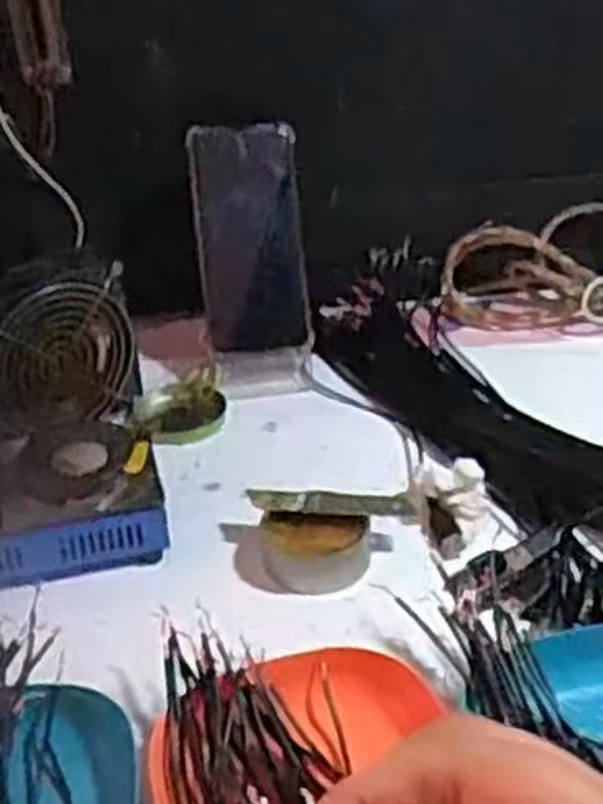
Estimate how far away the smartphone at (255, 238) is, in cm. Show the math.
Edges: (239, 127), (258, 354)
True size parallel to the image plane ≈ 16.8 cm
Size in the image = sqrt((258 - 239)^2 + (354 - 127)^2) = 228 px
Focal length ≈ 1100 px
Depth = focal length * true size / size in the image = 1100 * 16.8 / 228 = 81.1 cm
